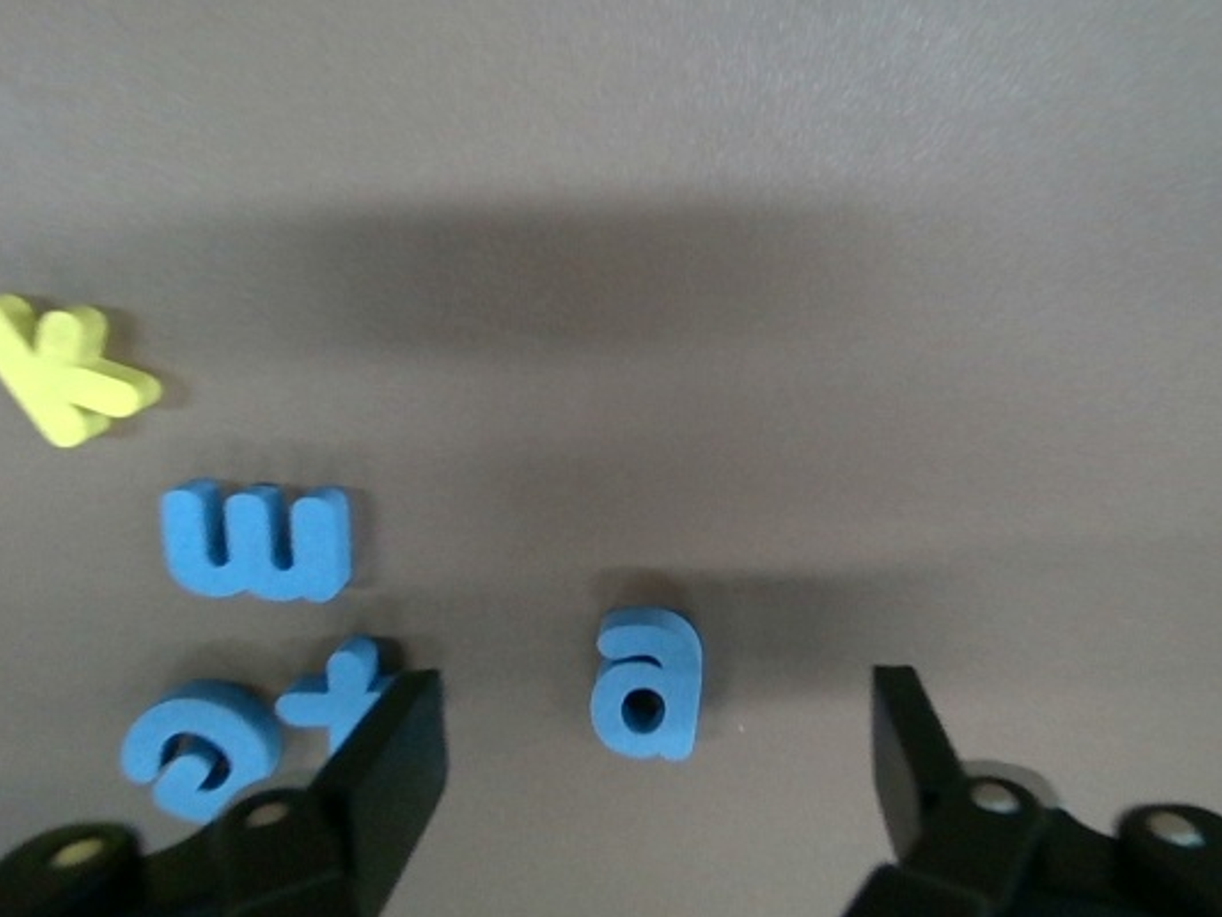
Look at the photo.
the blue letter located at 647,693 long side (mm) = 34
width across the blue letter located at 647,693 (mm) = 22
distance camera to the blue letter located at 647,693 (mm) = 199
